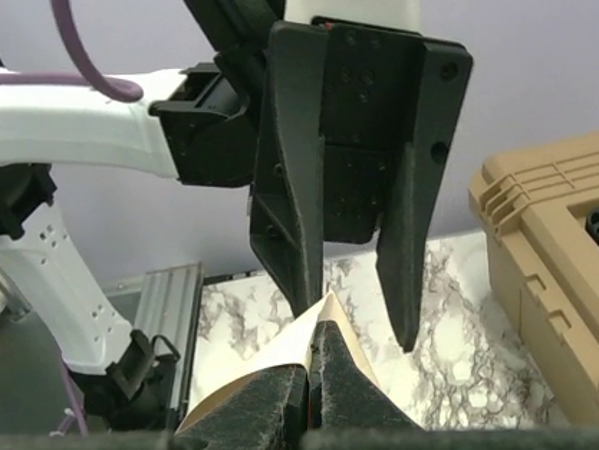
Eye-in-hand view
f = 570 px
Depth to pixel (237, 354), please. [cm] Depth: 78.1 cm.
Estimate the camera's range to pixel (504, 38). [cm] Depth: 74.0 cm.
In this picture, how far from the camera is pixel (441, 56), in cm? 22.6 cm or so.
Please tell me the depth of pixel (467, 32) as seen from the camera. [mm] I'd say 736 mm.
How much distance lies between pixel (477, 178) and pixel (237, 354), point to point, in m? Approximately 0.397 m.
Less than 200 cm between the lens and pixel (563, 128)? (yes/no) Yes
